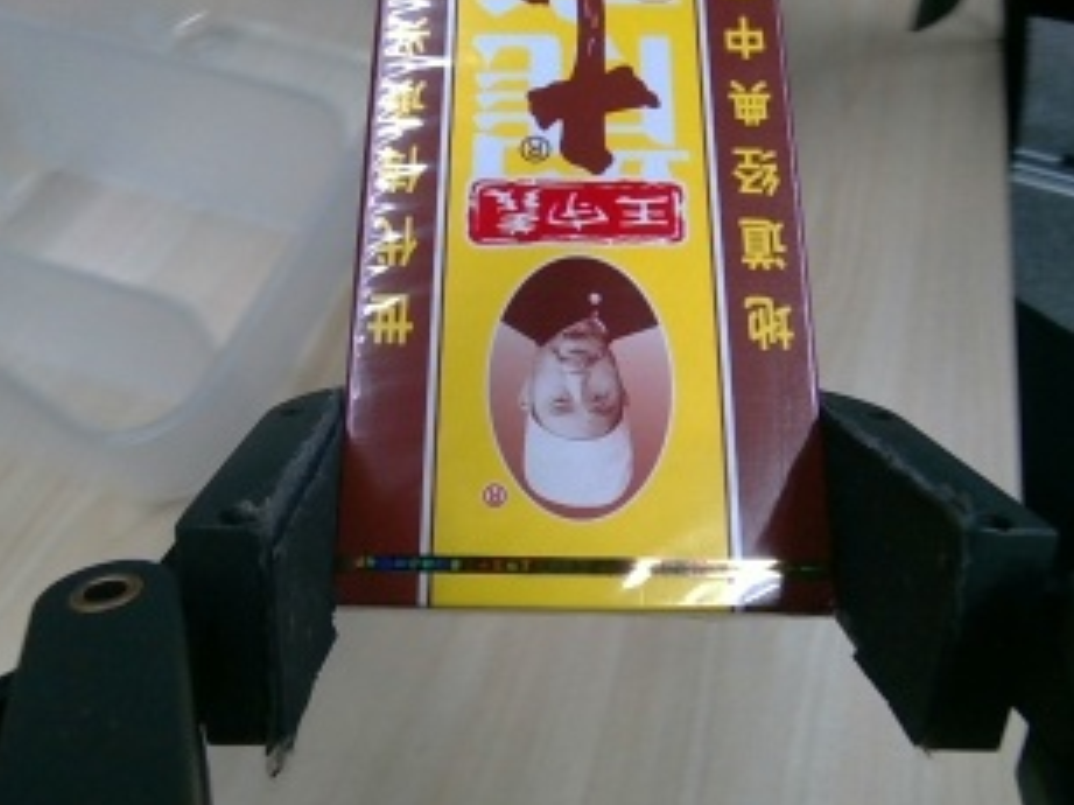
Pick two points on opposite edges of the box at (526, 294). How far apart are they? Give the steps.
Real size ≈ 5.7 cm
Edges: (358, 294), (806, 294)
Size in the image = 806 - 358 = 448 px
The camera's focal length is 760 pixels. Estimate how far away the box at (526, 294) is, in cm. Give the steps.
Distance from the camera = focal length × real size / size in the image = 760 × 5.7 / 448 = 9.7 cm
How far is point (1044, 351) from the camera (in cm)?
35.1
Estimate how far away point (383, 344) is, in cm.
9.5
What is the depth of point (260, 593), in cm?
6.7
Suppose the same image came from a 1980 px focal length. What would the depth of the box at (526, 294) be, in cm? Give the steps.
Distance from the camera = focal length × real size / size in the image = 1980 × 5.7 / 448 = 25.2 cm
